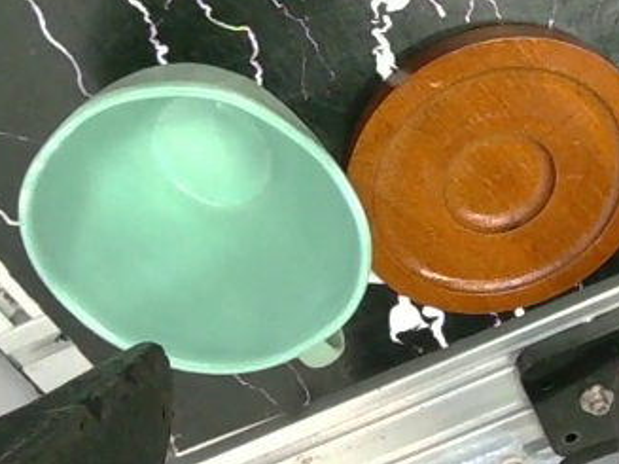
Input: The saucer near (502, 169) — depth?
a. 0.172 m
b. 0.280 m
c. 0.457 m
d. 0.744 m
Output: b. 0.280 m
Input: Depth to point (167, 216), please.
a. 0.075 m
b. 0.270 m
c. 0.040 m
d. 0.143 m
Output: b. 0.270 m
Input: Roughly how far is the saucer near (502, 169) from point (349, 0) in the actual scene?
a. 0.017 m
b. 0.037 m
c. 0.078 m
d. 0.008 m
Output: c. 0.078 m
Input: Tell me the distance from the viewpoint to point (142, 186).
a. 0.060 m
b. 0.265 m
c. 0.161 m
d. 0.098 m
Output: b. 0.265 m
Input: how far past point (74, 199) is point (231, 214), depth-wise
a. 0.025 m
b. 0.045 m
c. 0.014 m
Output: b. 0.045 m
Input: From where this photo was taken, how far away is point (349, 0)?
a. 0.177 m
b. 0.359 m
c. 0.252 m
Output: c. 0.252 m
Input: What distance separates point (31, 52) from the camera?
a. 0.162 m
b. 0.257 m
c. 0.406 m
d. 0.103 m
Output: b. 0.257 m
